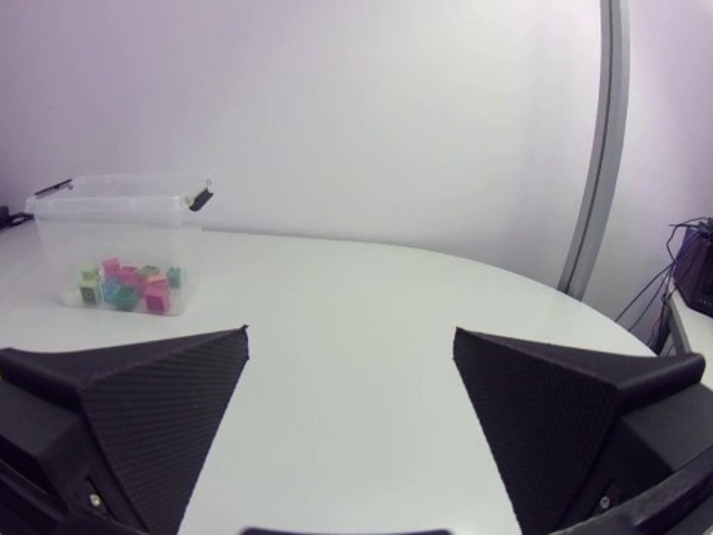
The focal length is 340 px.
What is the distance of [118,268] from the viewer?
38.1 cm

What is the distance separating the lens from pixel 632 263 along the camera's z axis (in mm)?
885

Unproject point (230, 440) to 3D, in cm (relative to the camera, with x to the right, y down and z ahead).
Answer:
(-11.6, 16.3, 27.1)

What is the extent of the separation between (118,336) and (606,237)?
3.940 ft

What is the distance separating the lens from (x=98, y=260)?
36.8 cm

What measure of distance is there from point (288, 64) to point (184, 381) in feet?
2.479

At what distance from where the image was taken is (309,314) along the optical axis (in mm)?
492

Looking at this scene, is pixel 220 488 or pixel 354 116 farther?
pixel 354 116

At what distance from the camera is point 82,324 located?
1.199 ft

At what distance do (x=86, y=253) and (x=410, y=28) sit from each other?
30.27 inches

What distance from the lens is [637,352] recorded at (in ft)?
1.406

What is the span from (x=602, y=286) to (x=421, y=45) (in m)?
0.916

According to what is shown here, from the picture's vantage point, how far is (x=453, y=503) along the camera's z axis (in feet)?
0.754

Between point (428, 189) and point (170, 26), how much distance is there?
0.767 metres

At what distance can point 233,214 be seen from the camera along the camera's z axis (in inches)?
30.68

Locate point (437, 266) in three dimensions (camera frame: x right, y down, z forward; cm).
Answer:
(17.4, -0.1, 71.3)

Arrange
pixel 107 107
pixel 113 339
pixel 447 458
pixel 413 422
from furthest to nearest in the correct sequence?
pixel 107 107, pixel 113 339, pixel 413 422, pixel 447 458

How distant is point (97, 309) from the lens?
0.403 m

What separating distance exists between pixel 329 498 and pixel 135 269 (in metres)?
0.367

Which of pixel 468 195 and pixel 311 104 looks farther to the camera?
pixel 468 195

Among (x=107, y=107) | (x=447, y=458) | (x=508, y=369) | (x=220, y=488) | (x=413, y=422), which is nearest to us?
(x=508, y=369)

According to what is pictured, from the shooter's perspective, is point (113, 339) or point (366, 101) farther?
point (366, 101)

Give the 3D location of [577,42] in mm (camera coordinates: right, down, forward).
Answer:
(611, -608, 624)
